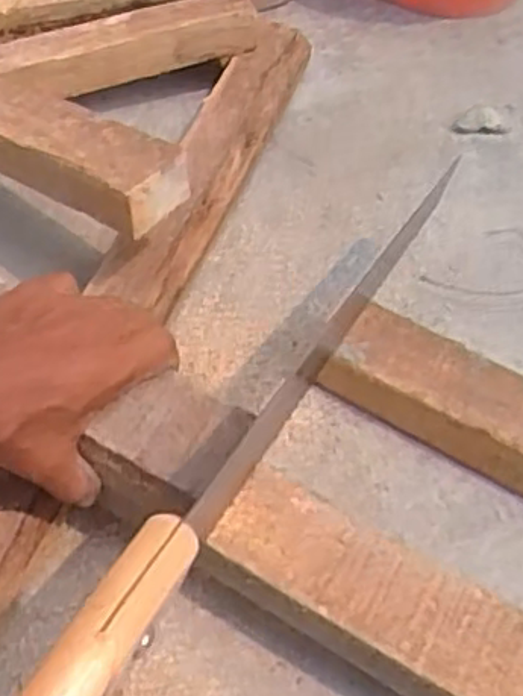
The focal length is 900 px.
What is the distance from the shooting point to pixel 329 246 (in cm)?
69.0

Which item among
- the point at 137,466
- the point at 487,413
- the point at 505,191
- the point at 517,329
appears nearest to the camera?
the point at 137,466

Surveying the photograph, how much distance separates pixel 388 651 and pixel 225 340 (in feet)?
0.813

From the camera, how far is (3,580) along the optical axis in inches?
18.99

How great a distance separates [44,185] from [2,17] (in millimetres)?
292

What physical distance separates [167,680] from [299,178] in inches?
16.24

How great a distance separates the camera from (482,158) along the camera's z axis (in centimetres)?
77.5

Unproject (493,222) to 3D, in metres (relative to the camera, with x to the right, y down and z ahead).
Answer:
(0.185, -0.102, 0.730)

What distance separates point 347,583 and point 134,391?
0.464 ft

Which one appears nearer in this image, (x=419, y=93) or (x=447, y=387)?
(x=447, y=387)

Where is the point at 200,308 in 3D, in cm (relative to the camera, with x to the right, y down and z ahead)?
(-4.3, -2.8, 64.0)

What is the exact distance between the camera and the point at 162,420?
1.513ft

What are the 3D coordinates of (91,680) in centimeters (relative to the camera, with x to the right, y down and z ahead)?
(-5.4, 10.4, 29.4)

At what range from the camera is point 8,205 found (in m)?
0.686

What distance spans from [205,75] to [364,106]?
0.484 ft

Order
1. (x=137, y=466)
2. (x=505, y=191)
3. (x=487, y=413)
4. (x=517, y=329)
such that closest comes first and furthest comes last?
(x=137, y=466), (x=487, y=413), (x=517, y=329), (x=505, y=191)

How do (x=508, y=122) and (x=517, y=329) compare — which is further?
(x=508, y=122)

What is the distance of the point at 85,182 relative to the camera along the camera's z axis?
53.4cm

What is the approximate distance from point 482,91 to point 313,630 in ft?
1.767

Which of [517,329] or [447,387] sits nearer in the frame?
[447,387]

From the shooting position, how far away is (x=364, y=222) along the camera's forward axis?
0.719 meters

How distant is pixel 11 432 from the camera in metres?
0.426

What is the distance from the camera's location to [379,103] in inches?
31.71
